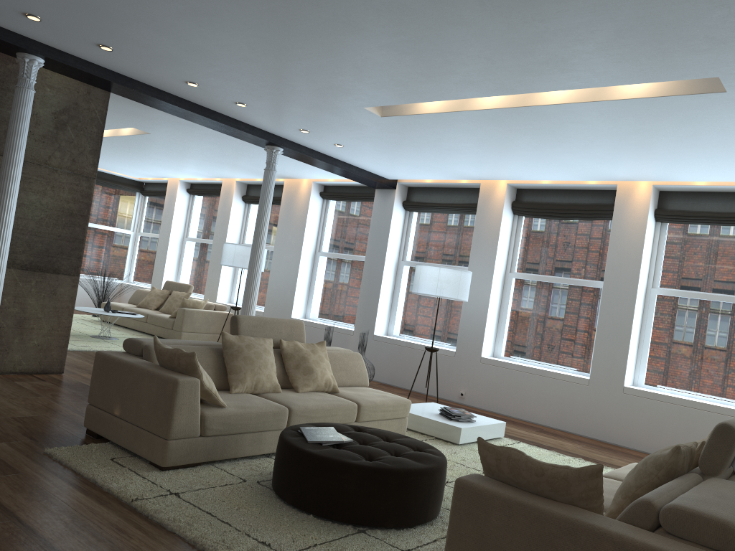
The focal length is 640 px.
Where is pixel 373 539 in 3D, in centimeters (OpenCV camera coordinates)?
(3, 137, 329)

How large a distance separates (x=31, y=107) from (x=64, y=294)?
5.96 feet

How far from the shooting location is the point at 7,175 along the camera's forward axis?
5569 mm

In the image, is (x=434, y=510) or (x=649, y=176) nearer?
(x=434, y=510)

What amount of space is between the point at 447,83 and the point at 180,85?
8.98 ft

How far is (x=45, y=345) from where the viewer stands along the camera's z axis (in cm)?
625

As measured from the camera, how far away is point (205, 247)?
12.9m

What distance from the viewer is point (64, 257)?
20.7ft

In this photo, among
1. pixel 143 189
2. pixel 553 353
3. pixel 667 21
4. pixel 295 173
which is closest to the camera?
pixel 667 21

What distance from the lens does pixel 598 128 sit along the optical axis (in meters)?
5.54

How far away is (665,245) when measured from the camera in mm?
7488

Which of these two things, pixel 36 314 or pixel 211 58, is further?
pixel 36 314

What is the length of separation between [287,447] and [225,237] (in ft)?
29.0

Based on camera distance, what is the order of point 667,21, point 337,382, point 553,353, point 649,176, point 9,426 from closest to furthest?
point 667,21 → point 9,426 → point 337,382 → point 649,176 → point 553,353

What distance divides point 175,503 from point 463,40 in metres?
3.28

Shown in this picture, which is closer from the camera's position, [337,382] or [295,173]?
[337,382]

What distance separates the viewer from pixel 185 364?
3987 mm

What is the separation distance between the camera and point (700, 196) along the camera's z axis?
23.7 feet

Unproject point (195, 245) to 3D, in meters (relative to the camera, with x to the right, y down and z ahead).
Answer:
(-3.55, -0.63, 13.16)

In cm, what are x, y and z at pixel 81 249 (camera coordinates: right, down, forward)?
(-289, -26, 643)

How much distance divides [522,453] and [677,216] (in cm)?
575

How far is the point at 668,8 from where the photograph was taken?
11.0 ft

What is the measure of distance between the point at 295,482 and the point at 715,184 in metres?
5.75
